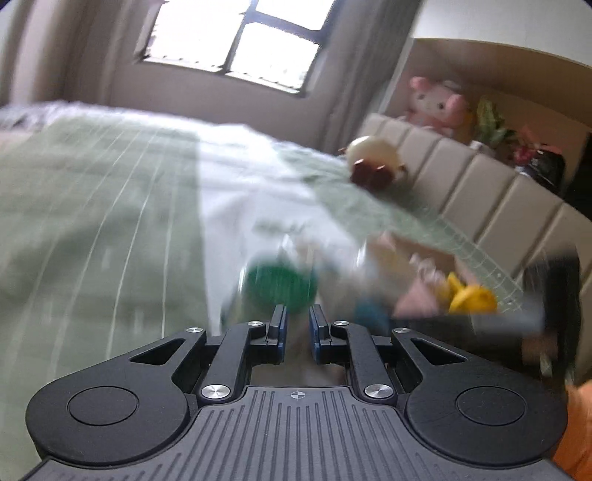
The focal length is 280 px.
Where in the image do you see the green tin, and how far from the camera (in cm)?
(282, 283), 23.7 cm

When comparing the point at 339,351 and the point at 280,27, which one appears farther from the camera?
the point at 280,27

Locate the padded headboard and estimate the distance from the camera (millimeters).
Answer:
(481, 193), 750 millimeters

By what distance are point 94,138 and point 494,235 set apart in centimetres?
118.2

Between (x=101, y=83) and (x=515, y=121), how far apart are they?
254.8 cm

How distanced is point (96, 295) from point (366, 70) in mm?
2215

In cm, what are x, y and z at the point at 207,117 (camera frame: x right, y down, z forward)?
(-64.8, -93.8, 180.1)

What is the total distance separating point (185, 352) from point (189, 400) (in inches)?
0.75

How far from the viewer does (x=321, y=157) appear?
1.199 meters

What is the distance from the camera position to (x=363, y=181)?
98.7cm

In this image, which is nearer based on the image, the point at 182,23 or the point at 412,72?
the point at 412,72

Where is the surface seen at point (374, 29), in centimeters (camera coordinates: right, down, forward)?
(60.9, -168.9, 160.7)

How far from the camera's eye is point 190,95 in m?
1.673

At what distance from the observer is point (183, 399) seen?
5.4cm

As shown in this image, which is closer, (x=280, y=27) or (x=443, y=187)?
(x=443, y=187)

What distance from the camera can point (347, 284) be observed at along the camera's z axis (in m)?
0.245

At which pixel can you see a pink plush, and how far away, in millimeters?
[436,104], 1179 millimeters

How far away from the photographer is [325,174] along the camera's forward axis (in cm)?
94.1

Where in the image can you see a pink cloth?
(417, 295)

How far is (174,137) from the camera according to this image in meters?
0.756

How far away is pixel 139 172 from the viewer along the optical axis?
480 mm
